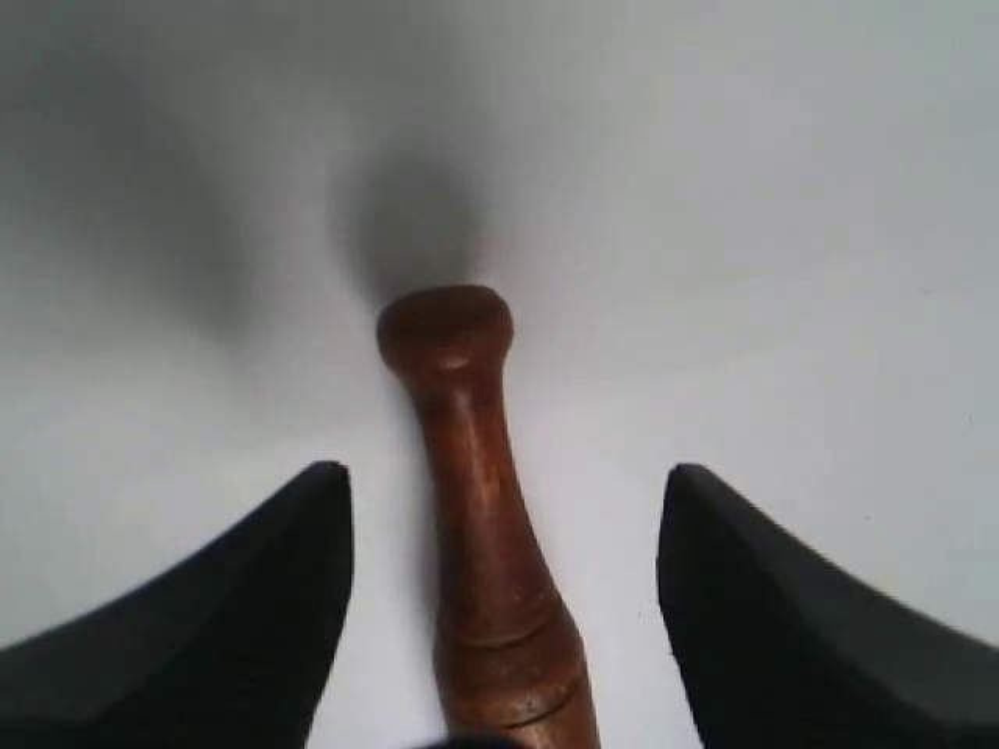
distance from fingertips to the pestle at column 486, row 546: 0.02 m.
